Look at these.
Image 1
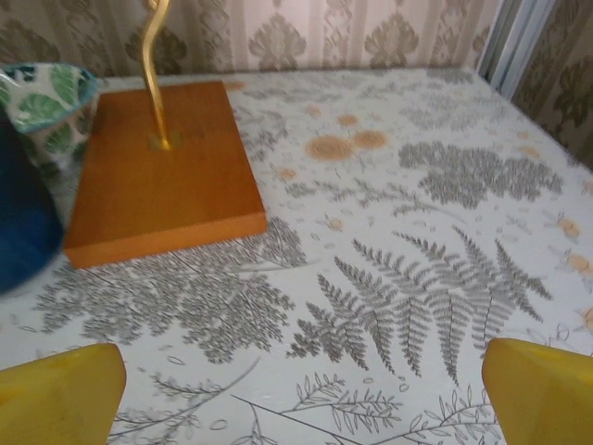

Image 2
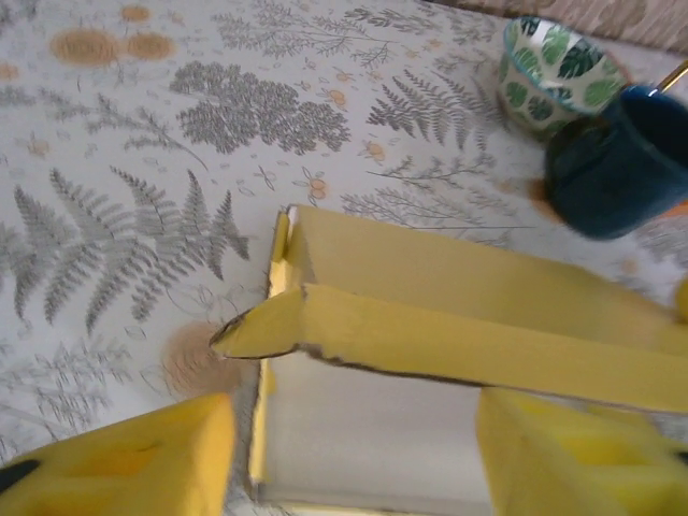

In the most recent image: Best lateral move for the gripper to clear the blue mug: left.
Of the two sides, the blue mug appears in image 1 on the left.
